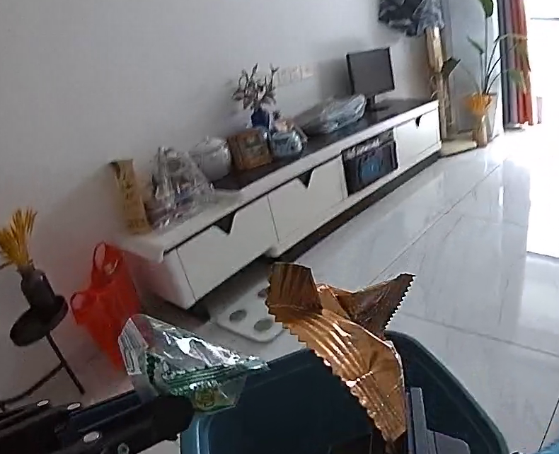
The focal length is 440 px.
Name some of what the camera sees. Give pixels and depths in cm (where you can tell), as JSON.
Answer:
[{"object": "green wrapper", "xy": [185, 362]}, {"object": "crumpled gold foil wrapper", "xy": [355, 346], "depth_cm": 10.8}]

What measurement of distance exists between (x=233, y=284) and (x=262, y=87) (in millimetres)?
948

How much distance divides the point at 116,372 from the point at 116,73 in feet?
3.723

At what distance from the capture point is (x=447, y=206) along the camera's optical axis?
216.6cm

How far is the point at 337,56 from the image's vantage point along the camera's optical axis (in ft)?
8.375

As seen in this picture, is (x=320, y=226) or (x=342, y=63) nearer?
(x=320, y=226)

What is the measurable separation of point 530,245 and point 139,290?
5.545 feet

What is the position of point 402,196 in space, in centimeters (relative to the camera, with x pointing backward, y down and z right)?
(-241.5, -18.4, 69.3)

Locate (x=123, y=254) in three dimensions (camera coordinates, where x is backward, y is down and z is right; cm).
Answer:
(-168.0, 8.7, -63.7)

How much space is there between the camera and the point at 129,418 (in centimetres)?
16.1

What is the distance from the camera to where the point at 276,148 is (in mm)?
1964

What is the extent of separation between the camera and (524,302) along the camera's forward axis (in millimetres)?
1324

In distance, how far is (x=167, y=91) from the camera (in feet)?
5.869

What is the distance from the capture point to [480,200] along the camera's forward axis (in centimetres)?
217.7

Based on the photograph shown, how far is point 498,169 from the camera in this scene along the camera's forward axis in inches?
100.02

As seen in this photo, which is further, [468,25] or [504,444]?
[468,25]

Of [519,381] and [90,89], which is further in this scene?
[90,89]

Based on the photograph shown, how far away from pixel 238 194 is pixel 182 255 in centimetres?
33.5
